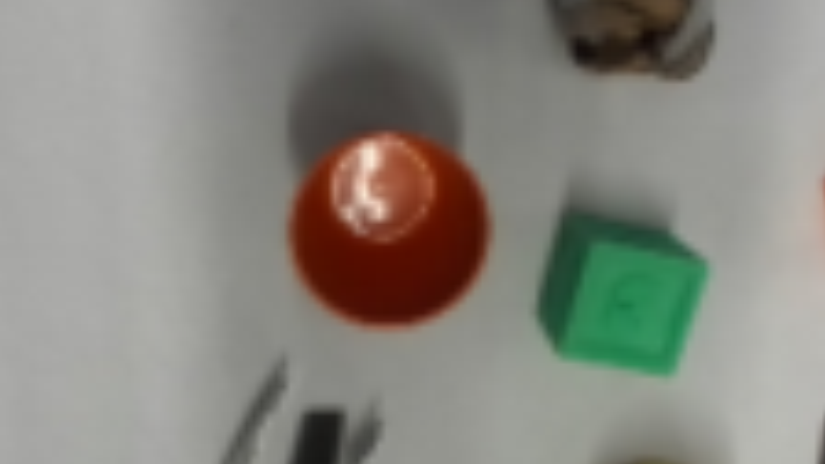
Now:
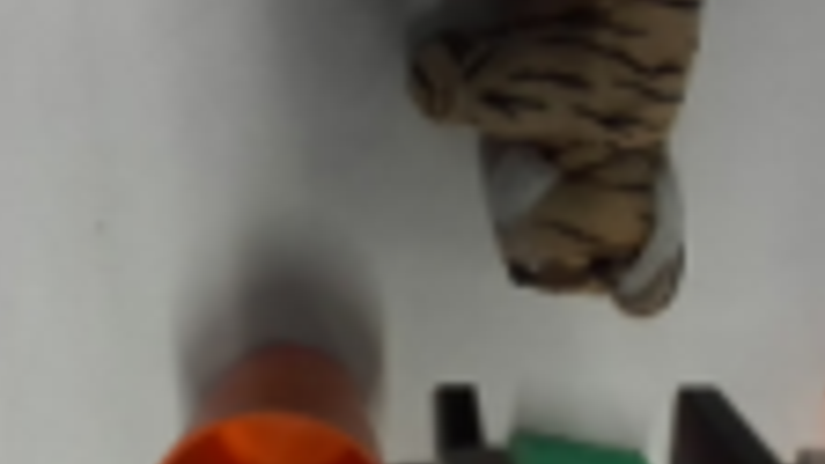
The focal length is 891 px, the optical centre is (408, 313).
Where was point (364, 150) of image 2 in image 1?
out of view
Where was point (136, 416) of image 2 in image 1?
[254, 188]
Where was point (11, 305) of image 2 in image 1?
[157, 87]
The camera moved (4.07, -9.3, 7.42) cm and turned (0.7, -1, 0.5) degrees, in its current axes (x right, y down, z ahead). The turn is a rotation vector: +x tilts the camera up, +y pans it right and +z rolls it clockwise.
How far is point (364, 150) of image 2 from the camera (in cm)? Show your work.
In image 1: out of view, so can't triangulate
Depth: about 31.8 cm
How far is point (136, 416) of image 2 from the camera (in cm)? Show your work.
In image 1: (254, 188)
Lens distortion: small
Corrected for the turn = (254, 188) rotated by (-0.7, 1, -0.5) degrees = (269, 201)
Disparity in y = 201 - 416 = -215 px
Pixels from centre = 201 - 313 = -112 px
Depth = (focal length * move down - pixels from centre * move ahead) / disparity = (891 * (-9.3) - (-112) * 7.42) / (-215) = (-8286.3 - (-831.04)) / (-215) = -7455.26 / (-215) = 34.7 cm
